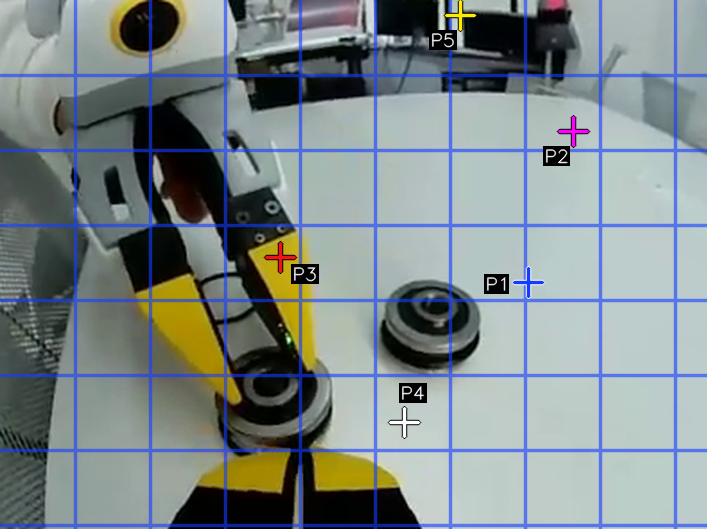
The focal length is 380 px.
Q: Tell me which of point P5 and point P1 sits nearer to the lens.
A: Point P1 is closest.
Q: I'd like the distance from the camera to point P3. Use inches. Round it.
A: Depth: 5 inches.
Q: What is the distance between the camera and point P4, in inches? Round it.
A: I'd estimate 5 inches.
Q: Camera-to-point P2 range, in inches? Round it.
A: Maybe 21 inches.
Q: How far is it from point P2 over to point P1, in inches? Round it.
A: 19 inches or so.
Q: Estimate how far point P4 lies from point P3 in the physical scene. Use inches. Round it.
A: I'd say 3 inches.
